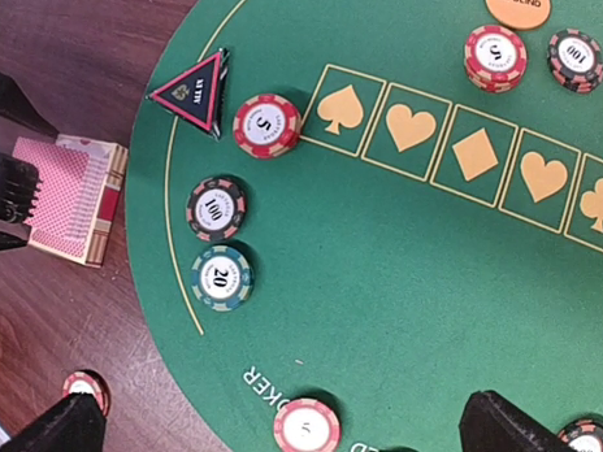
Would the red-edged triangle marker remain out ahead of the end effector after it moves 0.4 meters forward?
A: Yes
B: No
B
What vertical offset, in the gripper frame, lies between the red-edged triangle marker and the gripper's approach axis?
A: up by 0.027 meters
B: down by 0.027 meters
A
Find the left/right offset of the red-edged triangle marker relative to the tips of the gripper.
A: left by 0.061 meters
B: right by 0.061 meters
A
